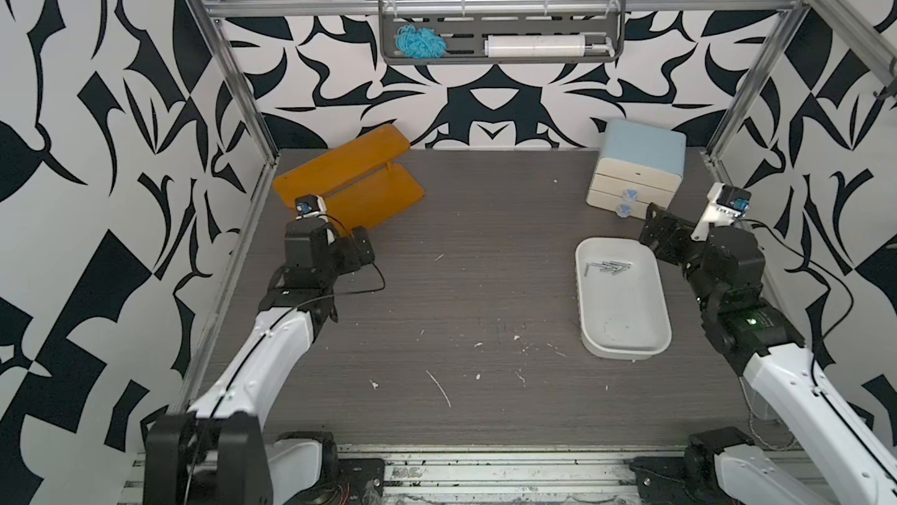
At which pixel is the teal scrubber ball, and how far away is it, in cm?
(412, 40), 92.1 cm
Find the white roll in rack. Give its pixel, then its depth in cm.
(494, 46), 91.7 cm
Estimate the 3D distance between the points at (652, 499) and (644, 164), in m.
0.601
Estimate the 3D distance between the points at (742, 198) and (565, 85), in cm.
56.4
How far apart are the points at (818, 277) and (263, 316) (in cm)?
99.3
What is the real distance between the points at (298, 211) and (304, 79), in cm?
47.2
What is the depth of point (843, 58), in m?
0.850
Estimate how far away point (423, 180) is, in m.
1.156
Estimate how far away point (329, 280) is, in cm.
70.5
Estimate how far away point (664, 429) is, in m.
0.806
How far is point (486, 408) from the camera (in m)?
0.830
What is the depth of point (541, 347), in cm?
89.8
